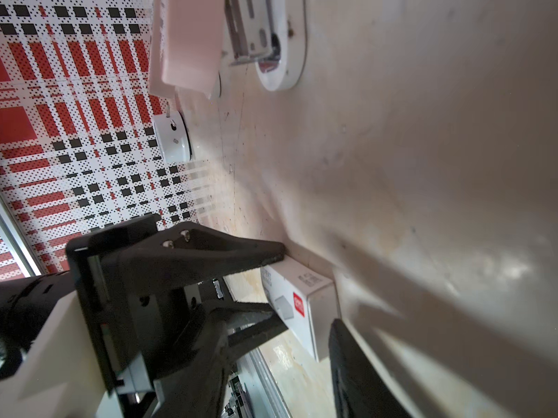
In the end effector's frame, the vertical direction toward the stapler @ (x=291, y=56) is up.
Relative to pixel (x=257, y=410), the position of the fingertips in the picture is higher.
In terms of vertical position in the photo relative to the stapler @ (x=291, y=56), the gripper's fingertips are further down.
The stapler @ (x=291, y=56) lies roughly 3.9 inches from the fingertips.
